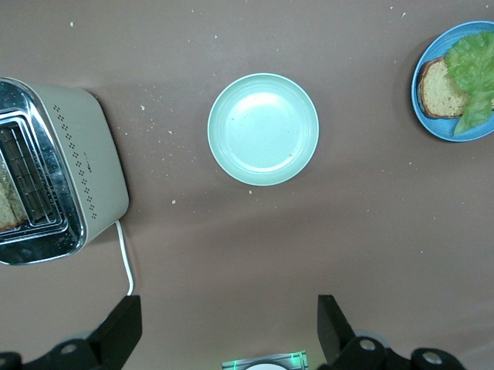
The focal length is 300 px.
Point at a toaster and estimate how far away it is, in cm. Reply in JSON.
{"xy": [64, 193], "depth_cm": 39.8}
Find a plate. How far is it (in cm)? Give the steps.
Location: (263, 123)
Edge pixels: (263, 73), (263, 185)
Size in pixels = 185 − 73 = 112 px
Real size ≈ 19.8 cm
Distance = focal length × real size ÷ size in pixels = 300 × 19.8 ÷ 112 = 53.0 cm
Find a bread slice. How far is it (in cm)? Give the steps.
Location: (441, 100)
Edge pixels: (422, 66), (454, 117)
Size in pixels = √((454 − 422)² + (117 − 66)²) = 60 px
Real size ≈ 10.7 cm
Distance = focal length × real size ÷ size in pixels = 300 × 10.7 ÷ 60 = 53.5 cm
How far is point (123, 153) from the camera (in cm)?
56.4
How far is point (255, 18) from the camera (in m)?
0.509
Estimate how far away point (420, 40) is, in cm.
52.0
